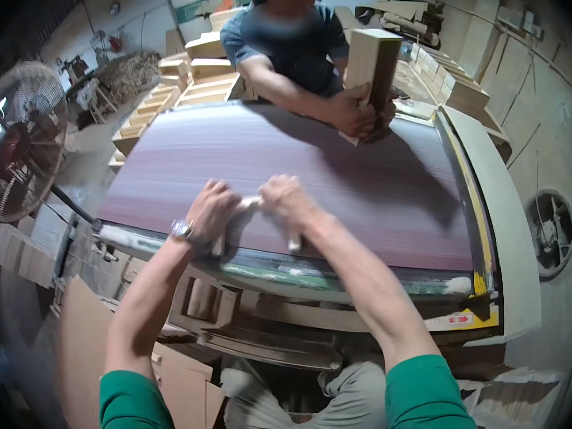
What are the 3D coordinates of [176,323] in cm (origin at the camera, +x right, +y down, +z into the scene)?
(-40.6, 39.8, 66.4)

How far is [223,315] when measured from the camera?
26.48 inches

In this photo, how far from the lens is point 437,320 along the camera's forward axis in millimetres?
341

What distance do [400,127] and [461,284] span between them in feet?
1.488

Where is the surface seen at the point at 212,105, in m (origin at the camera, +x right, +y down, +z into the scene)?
(-0.253, -0.374, 0.656)

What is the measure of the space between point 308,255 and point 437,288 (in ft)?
0.859

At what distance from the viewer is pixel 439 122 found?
50.4 centimetres

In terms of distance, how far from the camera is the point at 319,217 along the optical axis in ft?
1.133

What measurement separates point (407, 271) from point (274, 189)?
284mm

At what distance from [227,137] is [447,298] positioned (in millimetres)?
621

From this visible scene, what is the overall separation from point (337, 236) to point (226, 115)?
49.4 cm

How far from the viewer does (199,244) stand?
0.354 meters

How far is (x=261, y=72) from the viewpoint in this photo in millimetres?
505

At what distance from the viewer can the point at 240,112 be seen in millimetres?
595

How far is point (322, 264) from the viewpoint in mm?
374

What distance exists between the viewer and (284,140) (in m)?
0.506

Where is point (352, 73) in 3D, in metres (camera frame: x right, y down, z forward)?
(0.132, -0.286, 0.363)

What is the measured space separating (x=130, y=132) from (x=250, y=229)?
1227 millimetres
